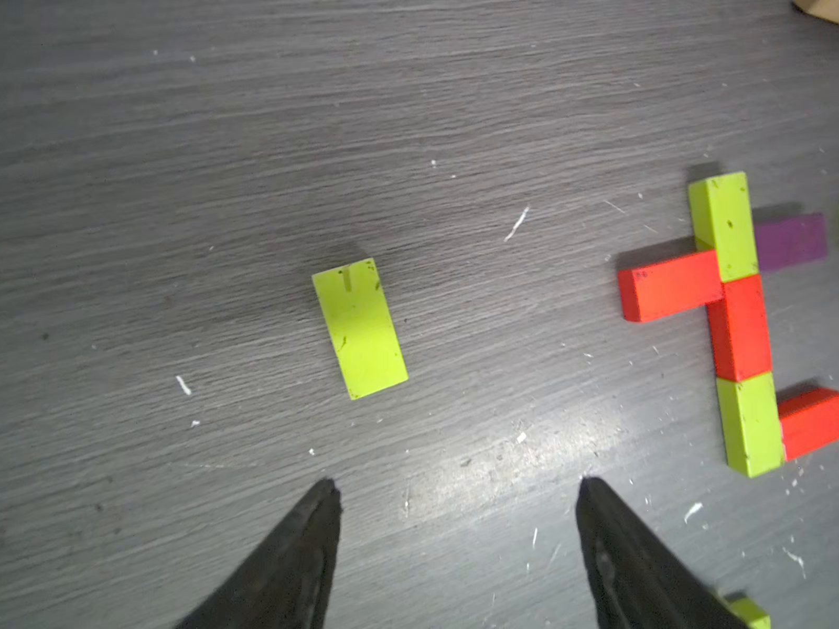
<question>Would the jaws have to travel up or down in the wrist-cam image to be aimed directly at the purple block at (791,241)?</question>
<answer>Up.</answer>
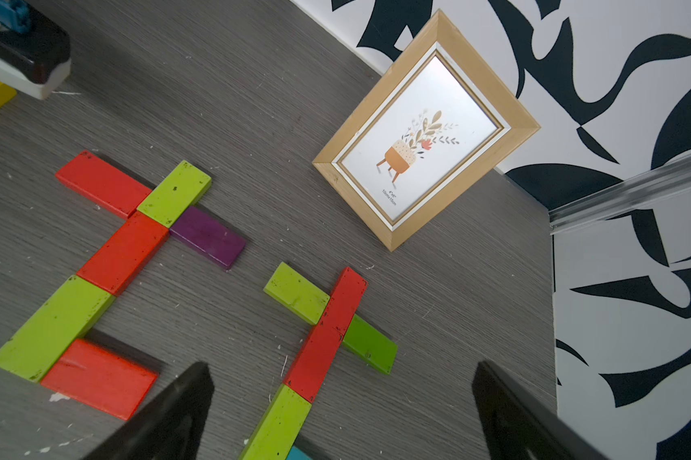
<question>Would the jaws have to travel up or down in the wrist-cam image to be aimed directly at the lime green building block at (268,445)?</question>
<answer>Down.</answer>
